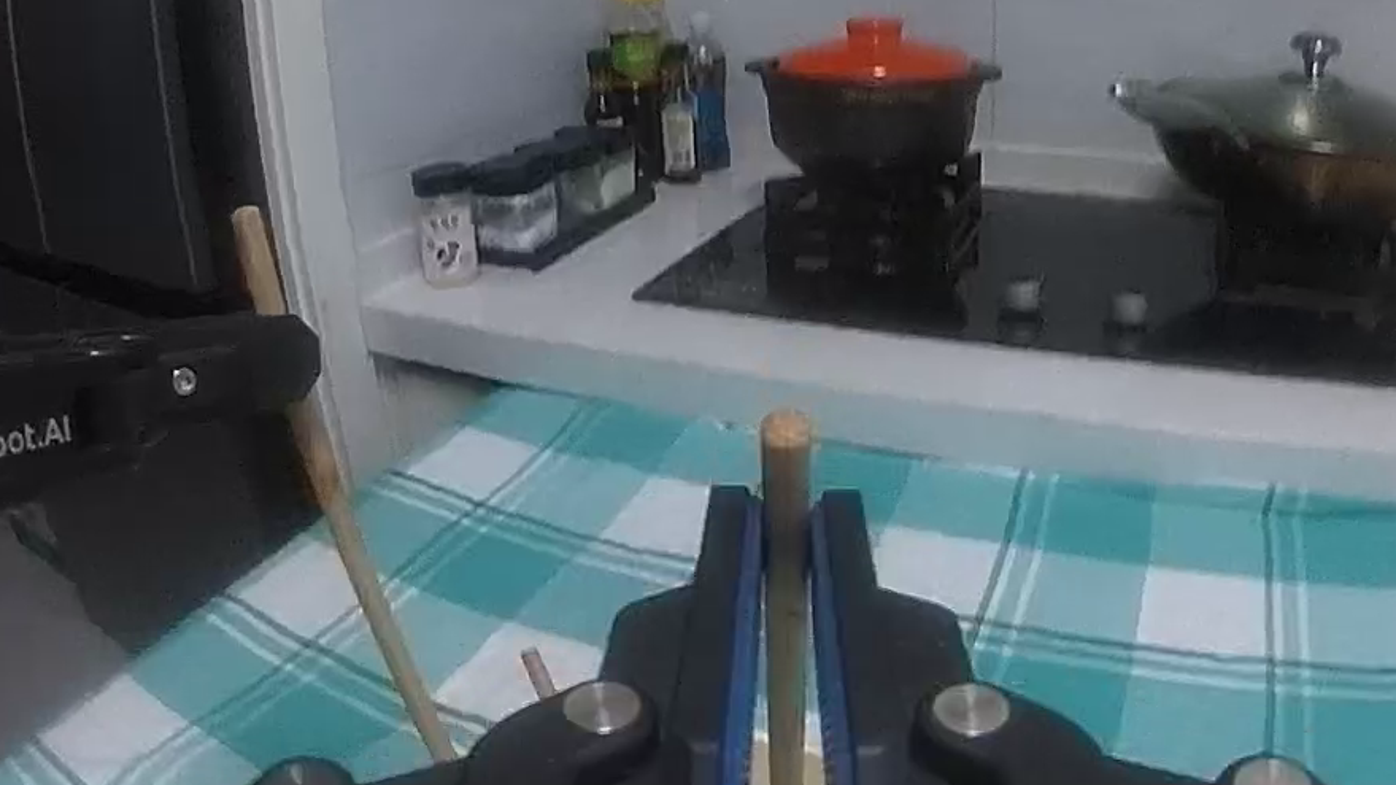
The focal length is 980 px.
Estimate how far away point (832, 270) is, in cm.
88.3
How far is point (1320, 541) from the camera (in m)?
0.542
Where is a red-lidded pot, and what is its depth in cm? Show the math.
Pixel: (871, 99)
Edges: (768, 103), (983, 84)
Size in pixels = √((983 − 768)² + (103 − 84)²) = 216 px
Real size ≈ 20.3 cm
Distance from the camera = focal length × real size ÷ size in pixels = 980 × 20.3 ÷ 216 = 92.1 cm
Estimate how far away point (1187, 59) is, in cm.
105.5
